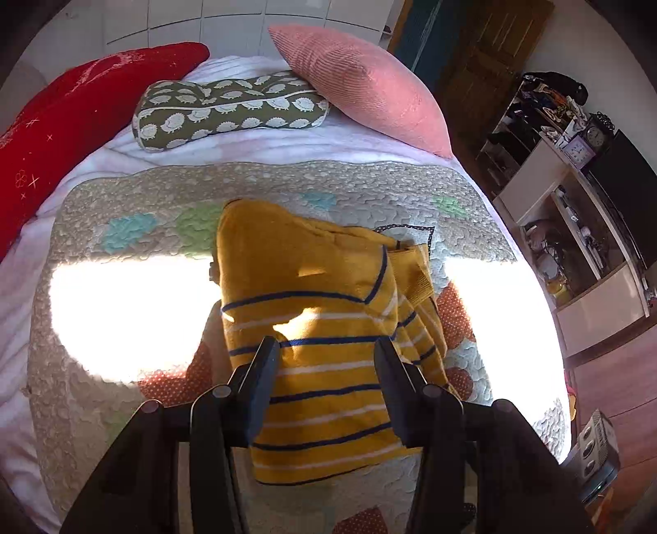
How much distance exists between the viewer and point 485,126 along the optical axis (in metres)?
1.736

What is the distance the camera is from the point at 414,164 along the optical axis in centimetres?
49.8

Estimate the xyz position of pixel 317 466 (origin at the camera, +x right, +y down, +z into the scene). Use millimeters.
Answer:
(-8, 144, 153)

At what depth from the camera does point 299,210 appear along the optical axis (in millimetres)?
351

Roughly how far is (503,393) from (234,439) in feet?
1.235

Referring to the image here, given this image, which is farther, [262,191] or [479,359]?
[262,191]

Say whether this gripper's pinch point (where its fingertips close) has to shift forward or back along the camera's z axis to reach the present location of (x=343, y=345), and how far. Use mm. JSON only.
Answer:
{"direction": "forward", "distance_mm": 71}

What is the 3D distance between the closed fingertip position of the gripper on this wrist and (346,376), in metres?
0.077

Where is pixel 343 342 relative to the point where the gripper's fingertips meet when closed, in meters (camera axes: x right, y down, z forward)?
(0.013, 0.020, 0.072)

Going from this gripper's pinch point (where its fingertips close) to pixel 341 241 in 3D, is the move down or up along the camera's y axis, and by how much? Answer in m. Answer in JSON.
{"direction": "up", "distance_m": 0.073}

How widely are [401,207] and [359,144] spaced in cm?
20.8

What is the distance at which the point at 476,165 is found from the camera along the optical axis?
183.4 centimetres

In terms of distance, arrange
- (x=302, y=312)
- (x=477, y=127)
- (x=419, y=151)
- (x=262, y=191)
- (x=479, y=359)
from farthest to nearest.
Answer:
1. (x=477, y=127)
2. (x=419, y=151)
3. (x=262, y=191)
4. (x=479, y=359)
5. (x=302, y=312)

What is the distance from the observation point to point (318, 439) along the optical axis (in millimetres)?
162

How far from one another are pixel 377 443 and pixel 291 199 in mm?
326

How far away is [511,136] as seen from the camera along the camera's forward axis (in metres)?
1.397

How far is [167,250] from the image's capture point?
28.2 cm

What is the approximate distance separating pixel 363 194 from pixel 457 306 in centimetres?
23.0

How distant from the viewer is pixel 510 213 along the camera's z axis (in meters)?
1.356

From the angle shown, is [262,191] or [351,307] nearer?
[351,307]

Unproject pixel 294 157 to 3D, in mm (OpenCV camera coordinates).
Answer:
(-61, -218, 423)

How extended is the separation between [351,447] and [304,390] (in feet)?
0.200

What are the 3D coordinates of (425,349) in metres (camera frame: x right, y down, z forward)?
(0.105, 0.079, 0.250)

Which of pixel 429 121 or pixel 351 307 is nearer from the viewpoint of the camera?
pixel 351 307

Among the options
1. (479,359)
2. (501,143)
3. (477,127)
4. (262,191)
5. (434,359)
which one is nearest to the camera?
(434,359)

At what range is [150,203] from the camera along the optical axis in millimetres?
302

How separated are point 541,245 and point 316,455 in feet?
5.624
